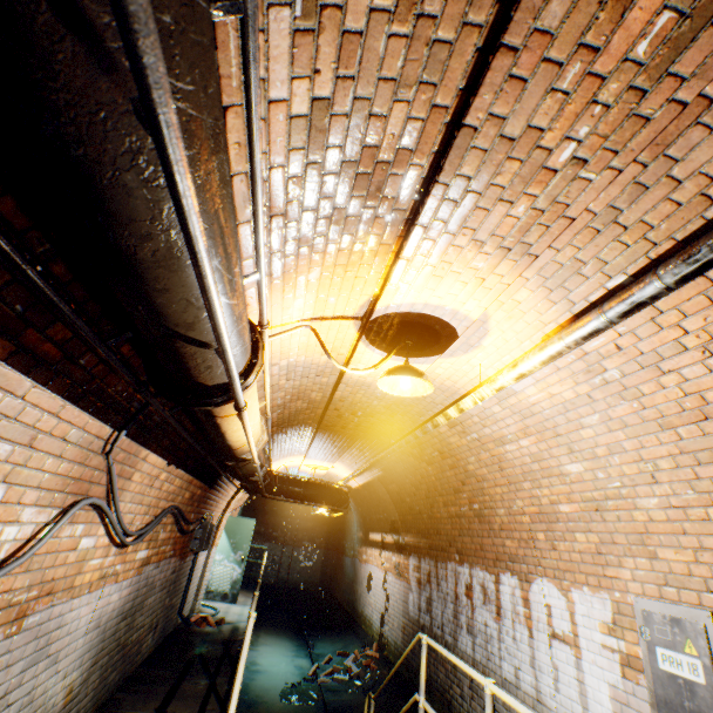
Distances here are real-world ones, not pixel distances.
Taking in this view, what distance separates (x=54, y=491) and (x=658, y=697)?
13.9 ft

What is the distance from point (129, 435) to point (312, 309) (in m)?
1.74

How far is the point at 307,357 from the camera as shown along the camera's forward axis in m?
4.12

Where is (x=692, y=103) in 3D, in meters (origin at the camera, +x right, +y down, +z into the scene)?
(1.41, -1.06, 1.59)

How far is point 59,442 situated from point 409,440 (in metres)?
3.91

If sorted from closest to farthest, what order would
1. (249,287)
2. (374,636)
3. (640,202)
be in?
(640,202) < (249,287) < (374,636)

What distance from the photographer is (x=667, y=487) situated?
2866 mm

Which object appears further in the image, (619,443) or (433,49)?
(619,443)

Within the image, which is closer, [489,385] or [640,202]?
[640,202]

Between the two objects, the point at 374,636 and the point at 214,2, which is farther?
the point at 374,636

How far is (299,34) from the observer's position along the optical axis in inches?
52.6

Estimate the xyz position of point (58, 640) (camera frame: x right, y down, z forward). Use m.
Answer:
(-2.29, 2.18, 2.85)

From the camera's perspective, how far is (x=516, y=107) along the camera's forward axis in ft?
5.23

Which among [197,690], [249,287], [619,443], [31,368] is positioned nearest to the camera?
[31,368]

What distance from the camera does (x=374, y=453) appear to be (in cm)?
801

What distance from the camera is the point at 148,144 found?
71 cm

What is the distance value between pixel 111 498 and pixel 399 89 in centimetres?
355

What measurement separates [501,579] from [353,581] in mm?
9782

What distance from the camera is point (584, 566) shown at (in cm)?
371

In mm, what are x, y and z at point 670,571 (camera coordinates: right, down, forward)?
(2415, 1659, 2913)

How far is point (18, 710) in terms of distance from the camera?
8.31 ft

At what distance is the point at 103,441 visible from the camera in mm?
2590

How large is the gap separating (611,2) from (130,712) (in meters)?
6.65
